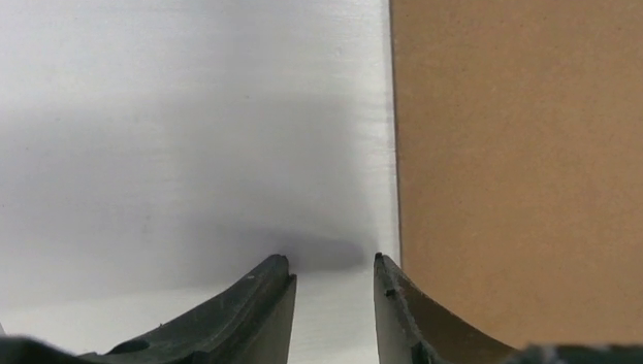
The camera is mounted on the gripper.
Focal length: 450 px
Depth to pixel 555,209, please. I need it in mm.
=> Around 154mm
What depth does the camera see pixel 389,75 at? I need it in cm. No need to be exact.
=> Around 13cm
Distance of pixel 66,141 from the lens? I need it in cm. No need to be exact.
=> Around 13cm
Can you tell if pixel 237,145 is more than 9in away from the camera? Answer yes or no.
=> No
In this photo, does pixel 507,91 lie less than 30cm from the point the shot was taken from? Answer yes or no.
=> Yes
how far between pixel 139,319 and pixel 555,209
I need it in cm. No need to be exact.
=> Around 15cm
